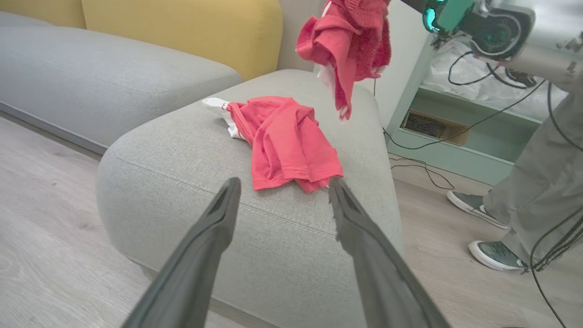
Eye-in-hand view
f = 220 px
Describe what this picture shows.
A robot's gripper faces a padded seat with a red cloth lying on it, while another robot arm holds up a second red cloth and a person stands nearby.
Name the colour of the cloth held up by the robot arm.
Red
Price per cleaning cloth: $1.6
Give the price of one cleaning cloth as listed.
$1.6
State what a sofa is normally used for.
Sitting or lounging on
Range to the seat @ (182, 150)?
The depth is 385 mm.
